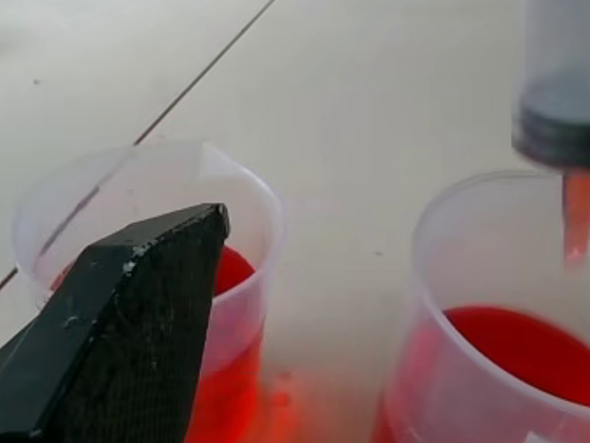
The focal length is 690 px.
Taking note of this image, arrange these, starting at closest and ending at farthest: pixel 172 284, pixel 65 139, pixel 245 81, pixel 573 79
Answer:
pixel 172 284 → pixel 573 79 → pixel 65 139 → pixel 245 81

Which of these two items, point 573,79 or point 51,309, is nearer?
point 51,309

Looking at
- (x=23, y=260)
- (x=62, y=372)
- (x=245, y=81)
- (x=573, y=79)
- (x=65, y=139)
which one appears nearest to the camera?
(x=62, y=372)

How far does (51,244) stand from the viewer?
209 millimetres

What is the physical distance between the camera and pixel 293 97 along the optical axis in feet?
1.36

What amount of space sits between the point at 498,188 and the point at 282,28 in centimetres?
31.4

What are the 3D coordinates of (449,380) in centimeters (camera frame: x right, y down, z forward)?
(3.7, 3.8, 16.4)

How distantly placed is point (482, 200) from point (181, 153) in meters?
0.10

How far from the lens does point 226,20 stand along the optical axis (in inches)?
18.82

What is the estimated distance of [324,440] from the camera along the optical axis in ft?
0.80

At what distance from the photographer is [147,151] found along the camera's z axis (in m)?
0.22

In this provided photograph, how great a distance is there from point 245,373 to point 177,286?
14.0cm

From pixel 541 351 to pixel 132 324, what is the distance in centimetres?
17.2

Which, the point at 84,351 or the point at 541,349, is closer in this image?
the point at 84,351

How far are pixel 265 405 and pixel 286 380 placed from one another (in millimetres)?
12

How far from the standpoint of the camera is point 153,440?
0.08 meters

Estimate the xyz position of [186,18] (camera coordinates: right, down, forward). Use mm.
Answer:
(-72, -138, 472)

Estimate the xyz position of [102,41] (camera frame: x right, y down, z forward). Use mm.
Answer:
(-117, -111, 436)

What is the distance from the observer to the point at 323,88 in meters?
0.42

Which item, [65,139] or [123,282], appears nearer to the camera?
[123,282]

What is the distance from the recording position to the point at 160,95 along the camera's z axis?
40.0 cm

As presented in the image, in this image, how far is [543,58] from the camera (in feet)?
0.46

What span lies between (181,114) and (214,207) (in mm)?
293
